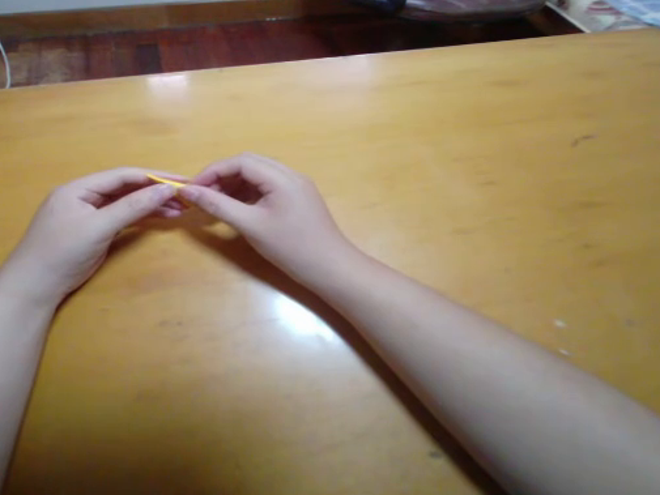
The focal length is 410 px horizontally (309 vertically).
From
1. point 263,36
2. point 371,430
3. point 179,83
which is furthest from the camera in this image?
point 263,36

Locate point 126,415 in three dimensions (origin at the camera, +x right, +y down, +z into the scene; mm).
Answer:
(-131, 138, 283)

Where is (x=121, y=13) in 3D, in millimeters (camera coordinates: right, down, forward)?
(-816, -1232, 1273)

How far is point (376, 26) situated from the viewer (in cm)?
161.2

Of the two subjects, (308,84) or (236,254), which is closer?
(236,254)

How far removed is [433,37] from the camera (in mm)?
1710

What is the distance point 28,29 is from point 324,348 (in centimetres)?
186.7

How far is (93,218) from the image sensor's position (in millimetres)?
243

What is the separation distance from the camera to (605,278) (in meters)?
0.402

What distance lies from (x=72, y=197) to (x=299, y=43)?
5.317ft

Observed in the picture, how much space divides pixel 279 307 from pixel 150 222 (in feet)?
0.442

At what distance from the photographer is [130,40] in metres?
1.284

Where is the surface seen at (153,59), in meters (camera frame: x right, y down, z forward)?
(-0.666, -0.949, 1.317)

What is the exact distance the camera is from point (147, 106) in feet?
1.224

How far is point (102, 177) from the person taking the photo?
254 mm

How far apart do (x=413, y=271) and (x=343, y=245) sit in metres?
0.093

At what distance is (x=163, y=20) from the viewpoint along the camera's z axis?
1.315 metres

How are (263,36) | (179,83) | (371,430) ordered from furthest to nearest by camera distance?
(263,36) > (179,83) > (371,430)

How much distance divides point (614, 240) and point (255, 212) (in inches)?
12.53

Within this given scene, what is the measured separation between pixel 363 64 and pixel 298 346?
40.6cm

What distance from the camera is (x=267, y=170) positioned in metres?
0.273
